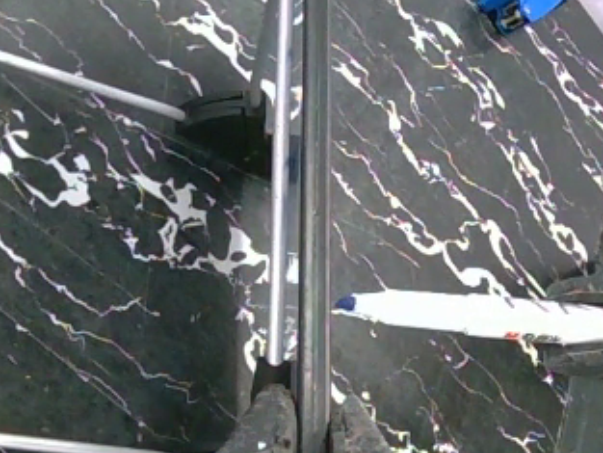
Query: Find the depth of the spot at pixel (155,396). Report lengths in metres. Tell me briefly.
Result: The spot at pixel (155,396) lies at roughly 0.333 m from the camera.
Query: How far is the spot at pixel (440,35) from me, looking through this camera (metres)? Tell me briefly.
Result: The camera is separated from the spot at pixel (440,35) by 0.580 m.
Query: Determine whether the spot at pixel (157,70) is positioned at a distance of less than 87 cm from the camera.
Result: Yes.
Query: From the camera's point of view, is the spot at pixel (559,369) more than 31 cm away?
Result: No.
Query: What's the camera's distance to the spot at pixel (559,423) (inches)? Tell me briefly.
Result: The distance between the lens and the spot at pixel (559,423) is 20.0 in.
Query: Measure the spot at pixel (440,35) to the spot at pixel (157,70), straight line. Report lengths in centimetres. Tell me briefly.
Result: Between the spot at pixel (440,35) and the spot at pixel (157,70), the distance is 24.9 cm.
